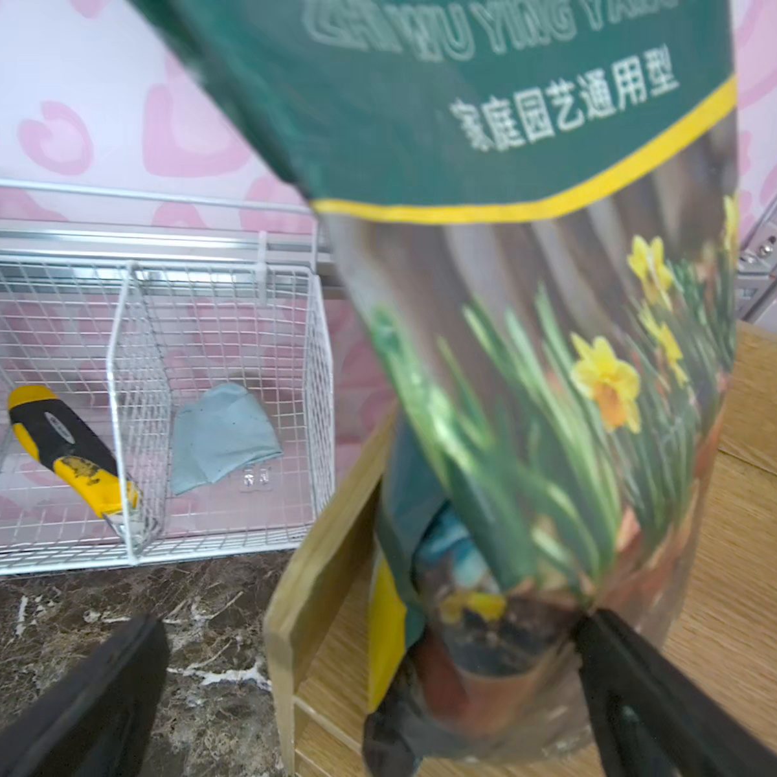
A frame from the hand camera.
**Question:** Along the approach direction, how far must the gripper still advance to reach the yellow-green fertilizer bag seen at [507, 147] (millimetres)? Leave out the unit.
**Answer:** 39

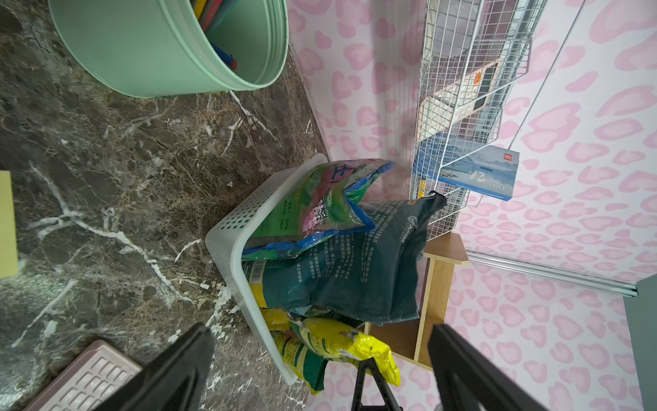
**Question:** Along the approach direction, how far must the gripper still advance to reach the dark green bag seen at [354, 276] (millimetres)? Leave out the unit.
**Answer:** 146

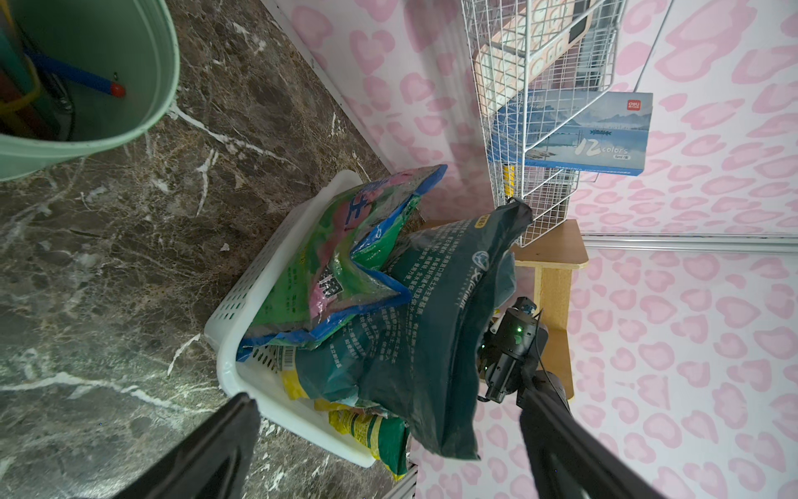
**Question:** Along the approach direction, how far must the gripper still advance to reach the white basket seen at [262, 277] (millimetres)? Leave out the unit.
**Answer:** 144

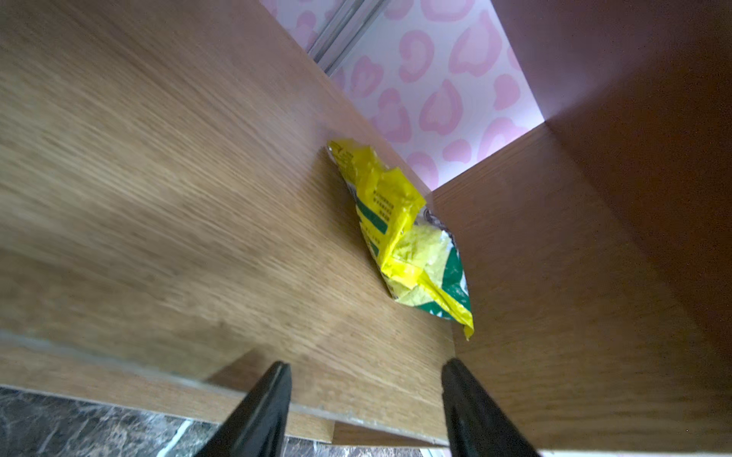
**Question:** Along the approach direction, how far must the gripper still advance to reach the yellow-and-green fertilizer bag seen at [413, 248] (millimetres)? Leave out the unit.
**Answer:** 77

